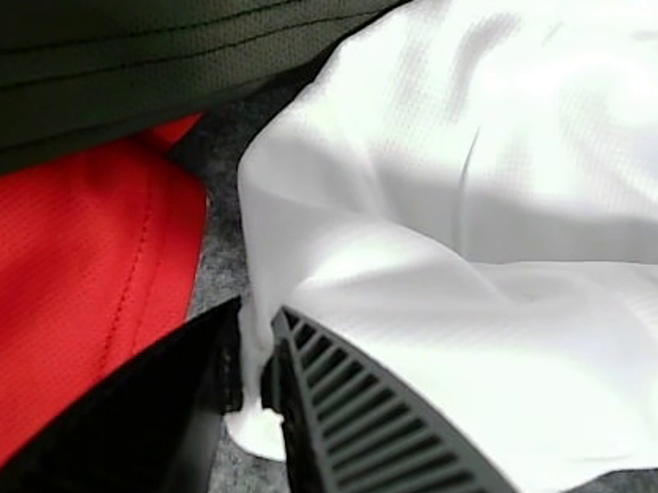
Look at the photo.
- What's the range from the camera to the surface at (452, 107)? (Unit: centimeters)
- 17 cm
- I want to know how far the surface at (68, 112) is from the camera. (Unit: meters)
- 0.14 m
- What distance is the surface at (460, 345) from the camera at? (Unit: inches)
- 6 in
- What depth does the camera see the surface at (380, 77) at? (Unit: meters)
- 0.17 m
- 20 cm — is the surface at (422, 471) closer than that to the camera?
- yes
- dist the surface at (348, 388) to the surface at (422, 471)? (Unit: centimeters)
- 2 cm
